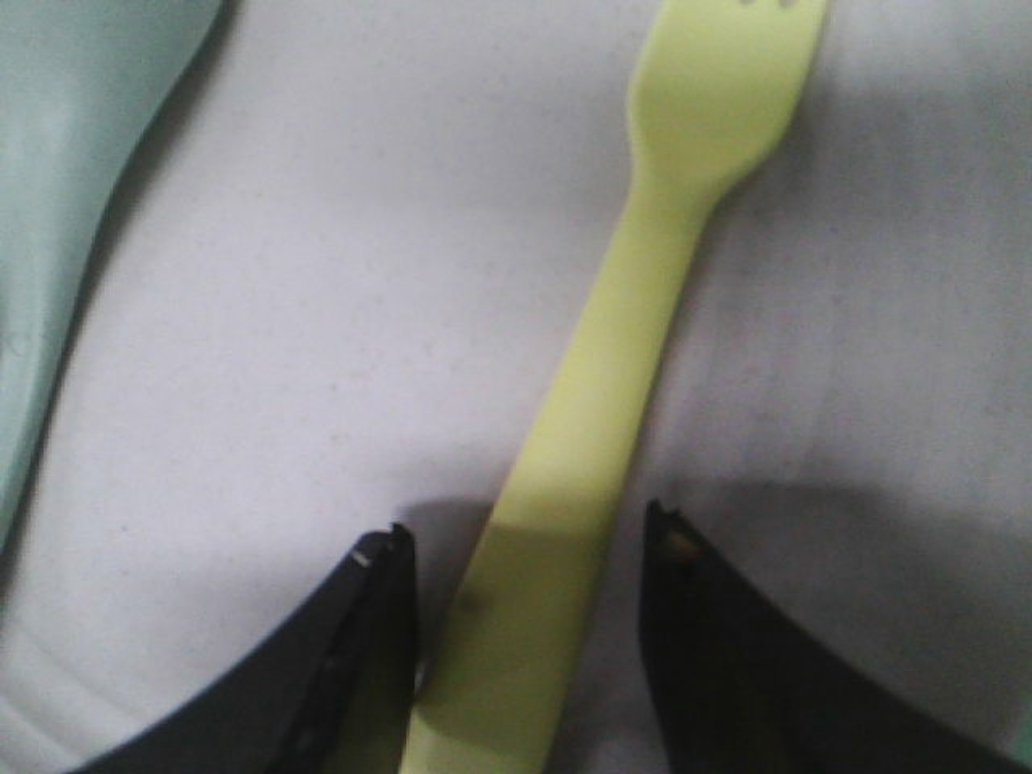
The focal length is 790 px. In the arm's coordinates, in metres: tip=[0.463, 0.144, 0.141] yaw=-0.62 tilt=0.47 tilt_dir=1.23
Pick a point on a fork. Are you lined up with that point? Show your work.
Fork: at (718, 79)
Where the gripper would land: (533, 582)
Gap right in the picture ≈ 0.031 m
Gap up in the picture ≈ 0.077 m
Picture right, in the arm's axes = (cos(yaw), sin(yaw)) = (cos(-0.62), sin(-0.62)) = (0.814, -0.581)
Picture up, in the arm's axes = (-sin(yaw), cos(yaw)) = (0.581, 0.814)
Move = gap right × picture right + gap up × picture up = 0.031 × (0.814, -0.581) + 0.077 × (0.581, 0.814) = (0.070, 0.045) m
New position = tip + move = (0.463, 0.144) + (0.070, 0.045) = (0.533, 0.189) m
Length of the move = √(0.070² + 0.045²) = 0.083 m
Lined up (within 0.02 m)? 0.083 ≥ 0.02, so no
